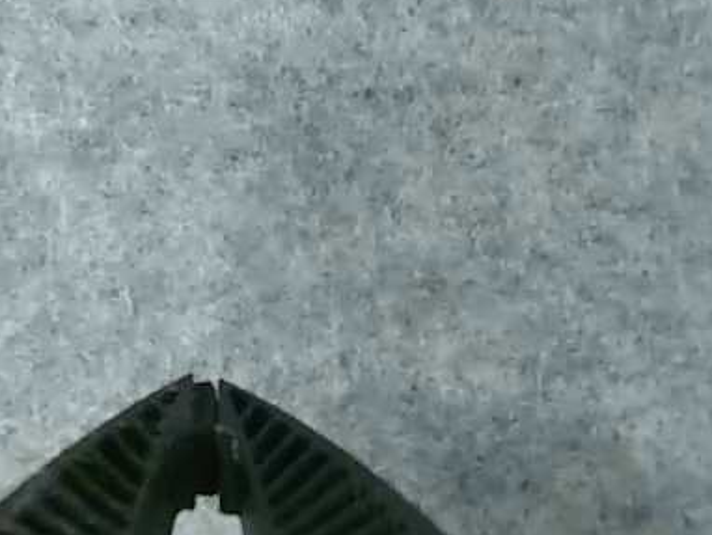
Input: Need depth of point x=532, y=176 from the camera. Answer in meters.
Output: 0.148
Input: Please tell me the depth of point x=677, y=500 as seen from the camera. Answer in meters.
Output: 0.150
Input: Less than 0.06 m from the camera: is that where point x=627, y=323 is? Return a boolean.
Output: false
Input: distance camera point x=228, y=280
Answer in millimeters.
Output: 143
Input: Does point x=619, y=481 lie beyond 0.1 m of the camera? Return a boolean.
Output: true
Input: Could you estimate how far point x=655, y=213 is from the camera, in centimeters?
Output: 14.9
